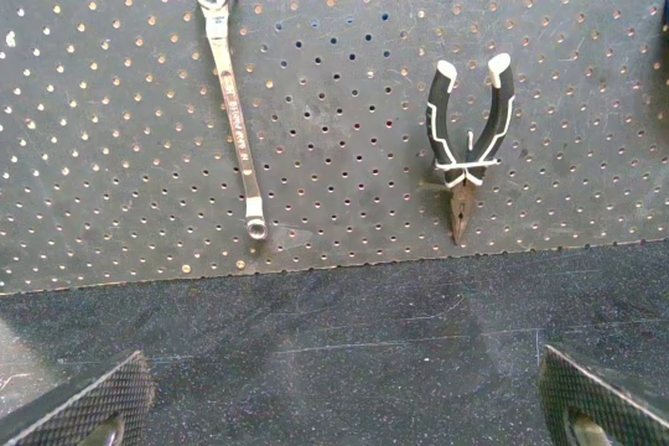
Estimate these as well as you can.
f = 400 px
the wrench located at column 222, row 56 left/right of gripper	left
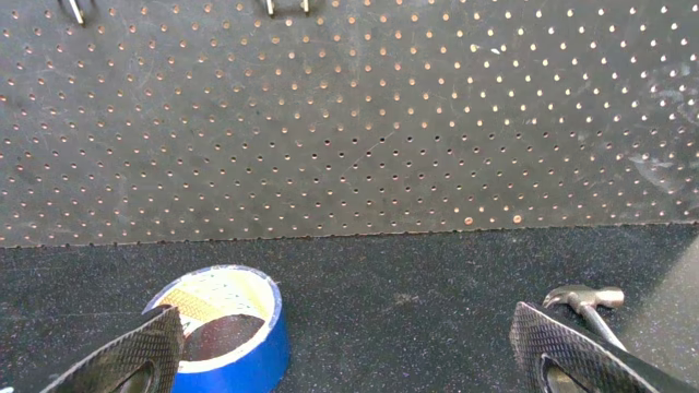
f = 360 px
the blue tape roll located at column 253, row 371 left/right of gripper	left
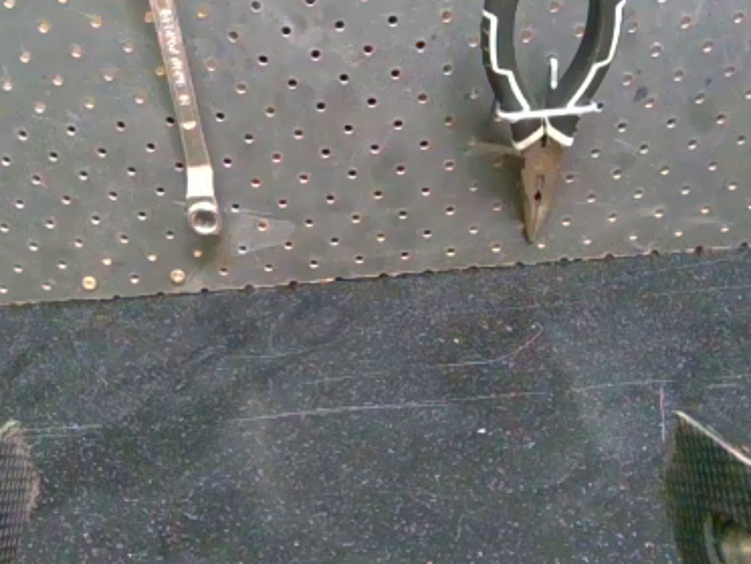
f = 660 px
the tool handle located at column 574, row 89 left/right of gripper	right
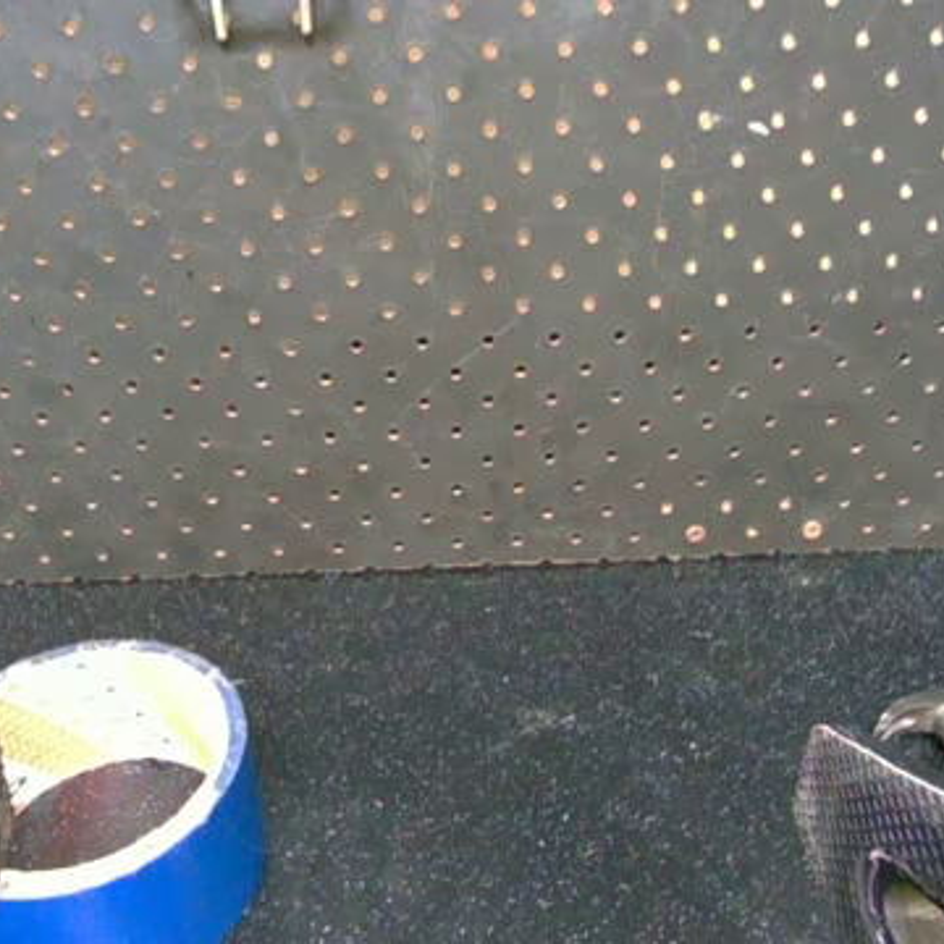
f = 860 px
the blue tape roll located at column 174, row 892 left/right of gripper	left
